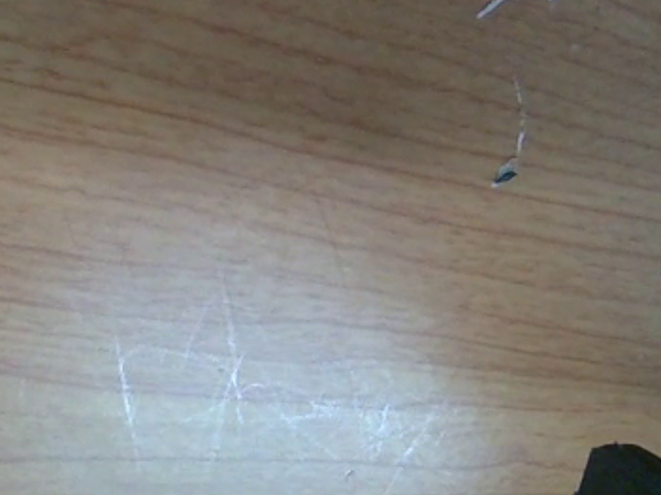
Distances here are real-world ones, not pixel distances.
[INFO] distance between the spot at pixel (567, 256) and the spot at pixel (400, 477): 58 millimeters
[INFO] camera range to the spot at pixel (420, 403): 156 millimeters
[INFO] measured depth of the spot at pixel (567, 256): 154 millimeters
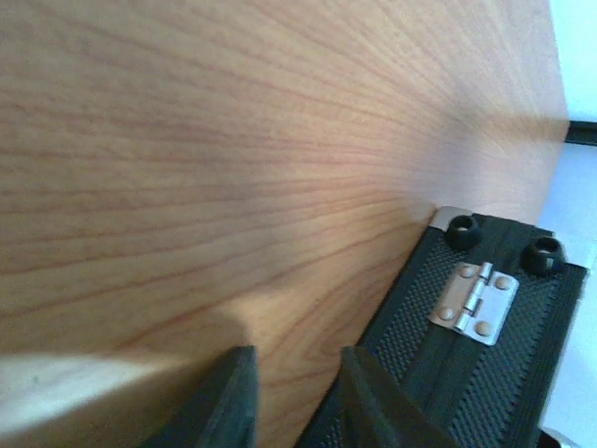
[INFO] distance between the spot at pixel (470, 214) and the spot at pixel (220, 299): 131 millimeters
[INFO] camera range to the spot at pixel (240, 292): 88 millimeters
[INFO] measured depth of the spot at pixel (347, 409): 81 millimeters
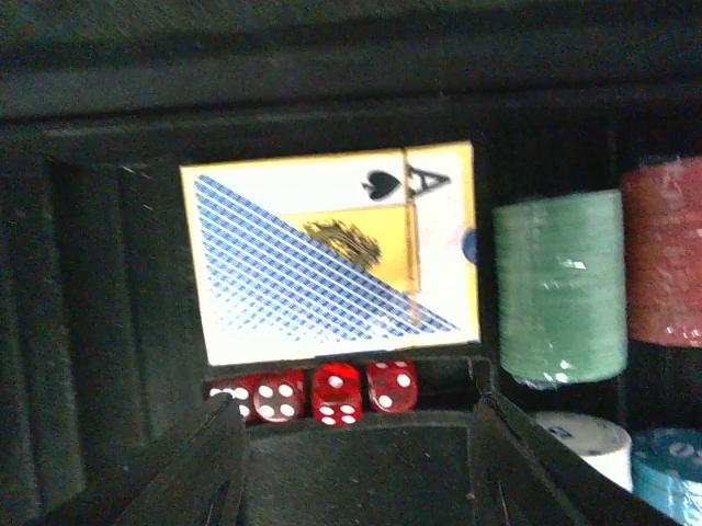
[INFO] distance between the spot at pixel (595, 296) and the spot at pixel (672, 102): 67 millimeters
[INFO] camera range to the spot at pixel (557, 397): 162 millimeters
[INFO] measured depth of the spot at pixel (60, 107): 122 millimeters
